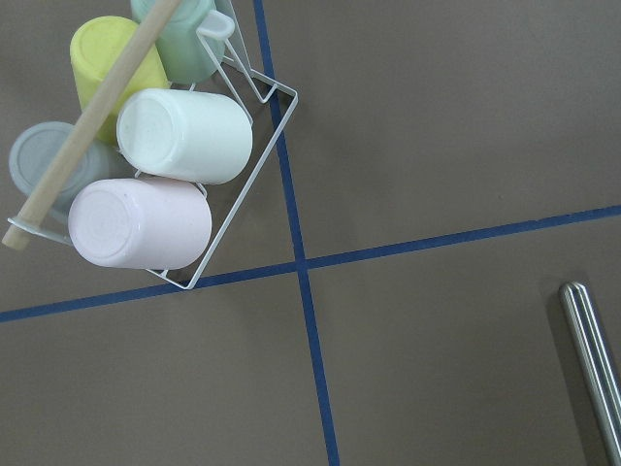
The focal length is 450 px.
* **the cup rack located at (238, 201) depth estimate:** 449 mm
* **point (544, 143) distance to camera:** 453 mm
